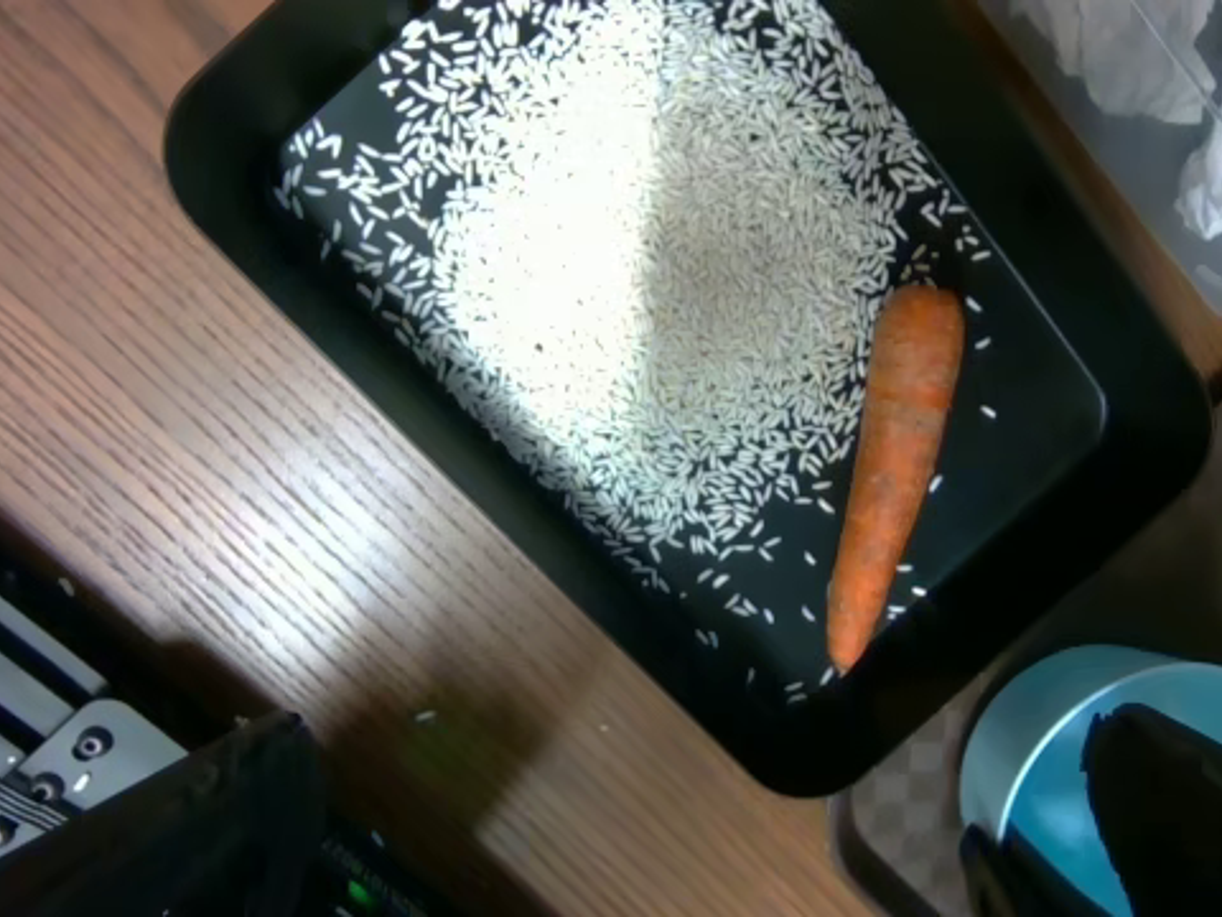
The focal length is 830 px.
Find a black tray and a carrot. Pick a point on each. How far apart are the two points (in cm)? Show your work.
Black tray: pixel (1090, 449), depth ≈ 29.5 cm
Carrot: pixel (922, 322), depth ≈ 25.1 cm
Difference across the image ≈ 8.2 cm
Depth difference = 29.5 - 25.1 = 4.4 cm
Distance = √(difference across the image² + depth difference²) = √(8.2² + 4.4²) = 9.3 cm
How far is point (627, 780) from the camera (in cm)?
29.8
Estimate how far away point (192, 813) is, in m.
0.073
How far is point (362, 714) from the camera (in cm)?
28.0
